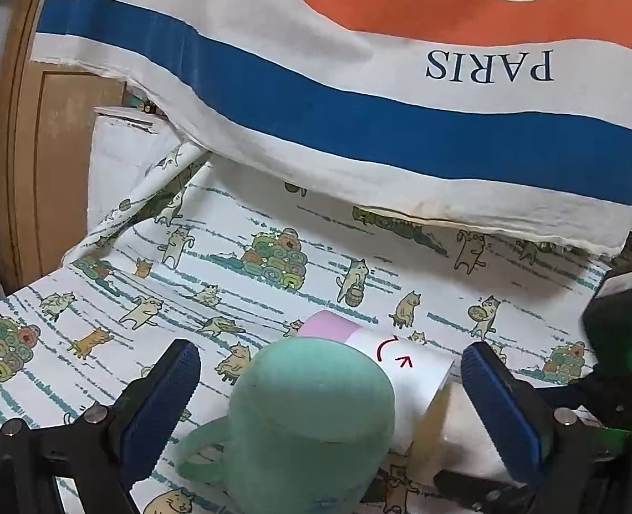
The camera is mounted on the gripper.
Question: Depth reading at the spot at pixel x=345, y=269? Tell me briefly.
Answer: Roughly 36.9 cm from the viewpoint.

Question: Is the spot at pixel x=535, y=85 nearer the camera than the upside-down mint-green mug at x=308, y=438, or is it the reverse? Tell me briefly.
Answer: The upside-down mint-green mug at x=308, y=438 is nearer.

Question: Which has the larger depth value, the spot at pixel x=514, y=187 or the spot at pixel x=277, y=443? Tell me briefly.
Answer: The spot at pixel x=514, y=187, it's more distant.

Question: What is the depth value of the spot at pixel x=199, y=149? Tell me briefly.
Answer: 33.0 cm, roughly.

